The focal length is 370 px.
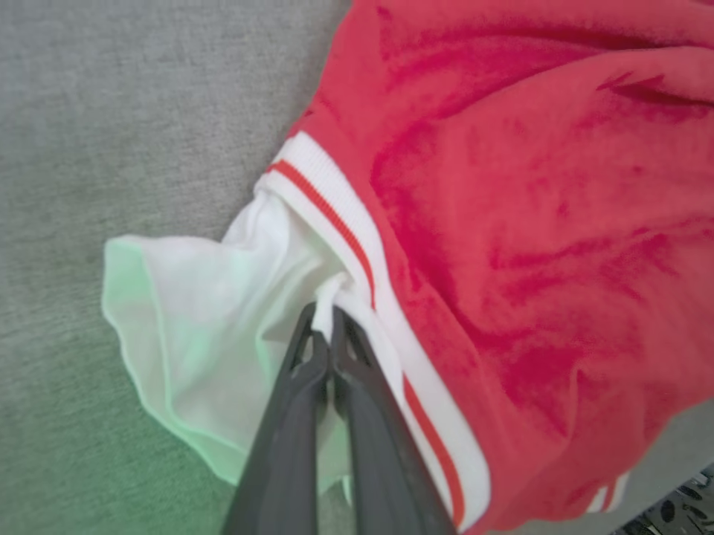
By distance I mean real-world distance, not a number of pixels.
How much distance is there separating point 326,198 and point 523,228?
89 millimetres

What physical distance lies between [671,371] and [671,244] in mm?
62

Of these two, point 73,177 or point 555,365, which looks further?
point 555,365

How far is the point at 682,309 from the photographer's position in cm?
18.3

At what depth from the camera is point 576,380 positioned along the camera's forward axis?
15.6 cm

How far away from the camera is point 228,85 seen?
11.6cm

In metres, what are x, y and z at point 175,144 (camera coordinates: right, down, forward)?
(-0.058, -0.039, 0.111)

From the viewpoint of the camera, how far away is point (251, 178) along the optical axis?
12.1 cm

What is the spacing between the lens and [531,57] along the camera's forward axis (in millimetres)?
145

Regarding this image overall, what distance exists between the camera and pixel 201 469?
11.3cm

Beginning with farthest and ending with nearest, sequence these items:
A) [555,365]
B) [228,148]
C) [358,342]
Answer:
[555,365], [228,148], [358,342]

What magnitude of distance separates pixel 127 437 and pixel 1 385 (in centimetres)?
3.9

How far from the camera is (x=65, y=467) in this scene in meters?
0.100

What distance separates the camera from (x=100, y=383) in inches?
4.16

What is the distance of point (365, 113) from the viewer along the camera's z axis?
11.8cm

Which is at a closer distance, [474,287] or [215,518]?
[215,518]

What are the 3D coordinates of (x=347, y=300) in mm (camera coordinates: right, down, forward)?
(-3, 10, 107)

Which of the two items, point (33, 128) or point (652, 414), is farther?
point (652, 414)

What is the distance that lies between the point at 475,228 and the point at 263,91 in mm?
89

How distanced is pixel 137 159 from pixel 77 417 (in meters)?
0.080

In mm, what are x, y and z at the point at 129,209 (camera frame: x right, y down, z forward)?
(-71, -18, 108)

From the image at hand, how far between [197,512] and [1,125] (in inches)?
5.11

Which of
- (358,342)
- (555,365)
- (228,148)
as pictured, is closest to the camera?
(358,342)
